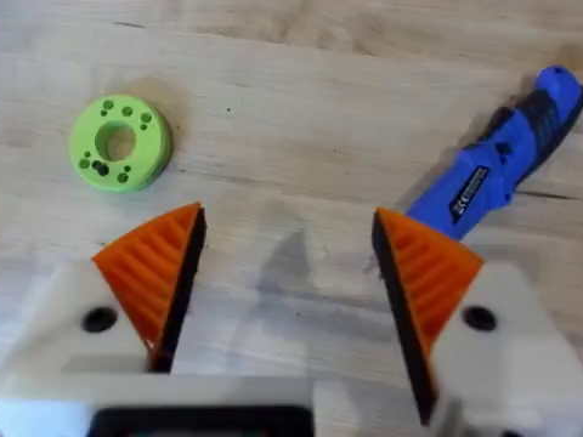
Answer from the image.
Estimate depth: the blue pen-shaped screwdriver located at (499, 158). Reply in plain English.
Looking through the camera, the blue pen-shaped screwdriver located at (499, 158) is about 34.8 cm away.
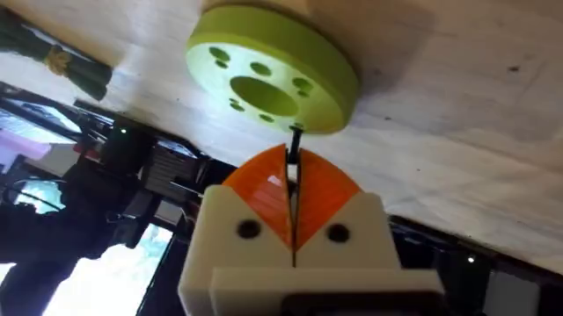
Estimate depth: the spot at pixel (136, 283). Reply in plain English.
Looking through the camera, the spot at pixel (136, 283) is about 273.8 cm away.
